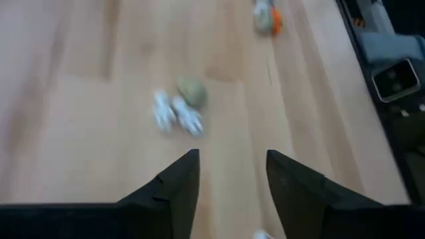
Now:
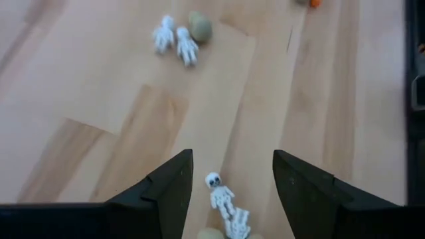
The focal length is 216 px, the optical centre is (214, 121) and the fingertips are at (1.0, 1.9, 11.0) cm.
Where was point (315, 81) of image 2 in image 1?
[302, 104]
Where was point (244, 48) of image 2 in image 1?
[235, 96]
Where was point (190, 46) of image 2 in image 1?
[193, 115]
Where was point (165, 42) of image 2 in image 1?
[166, 119]
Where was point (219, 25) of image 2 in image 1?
[207, 81]
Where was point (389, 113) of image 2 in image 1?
[364, 109]
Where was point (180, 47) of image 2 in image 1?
[184, 120]
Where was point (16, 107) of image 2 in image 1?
out of view
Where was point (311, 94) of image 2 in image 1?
[304, 119]
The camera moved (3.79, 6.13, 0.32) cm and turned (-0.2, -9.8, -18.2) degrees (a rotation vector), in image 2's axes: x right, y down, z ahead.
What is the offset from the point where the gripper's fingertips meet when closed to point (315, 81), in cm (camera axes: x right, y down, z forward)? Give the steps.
Same point in image 1: (302, 104)
Lens distortion: small
Corrected for the turn = (302, 104) rotated by (0.2, 9.8, 18.2) degrees = (349, 139)
Disparity in y = 139 - 81 = 58 px
Pixels from centre = 139 - 121 = 18 px
Depth = (focal length * move down - pixels from centre * move ahead) / disparity = (216 * 6.13 - 18 * 0.32) / 58 = (1324.08 - 5.76) / 58 = 1318.32 / 58 = 22.7 cm
Right of the camera = (x - centre x) * depth / focal length = (315 - 214) * 22.7 / 216 = 10.6 cm
Down from the camera = (y - centre y) * depth / focal length = (81 - 121) * 22.7 / 216 = -4.2 cm
From the fingertips = (right, down, depth) - fingertips = (10.6, -4.2, 22.7) - (1.0, 1.9, 11.0) = (9.6, -6.1, 11.7) cm
Is that point where the fingertips would close? no
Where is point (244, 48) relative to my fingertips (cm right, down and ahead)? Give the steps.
Same point in image 1: (235, 96)
Lens distortion: small
Corrected for the turn = (235, 96) rotated by (0.2, 9.8, 18.2) degrees = (280, 108)
Disparity in y = 108 - 48 = 60 px
Pixels from centre = 108 - 121 = -13 px
Depth = (focal length * move down - pixels from centre * move ahead) / disparity = (216 * 6.13 - (-13) * 0.32) / 60 = (1324.08 - (-4.16)) / 60 = 1328.24 / 60 = 22.1 cm
Right of the camera = (x - centre x) * depth / focal length = (244 - 214) * 22.1 / 216 = 3.1 cm
Down from the camera = (y - centre y) * depth / focal length = (48 - 121) * 22.1 / 216 = -7.5 cm
From the fingertips = (right, down, depth) - fingertips = (3.1, -7.5, 22.1) - (1.0, 1.9, 11.0) = (2.1, -9.4, 11.1) cm
Is that point where the fingertips would close? no
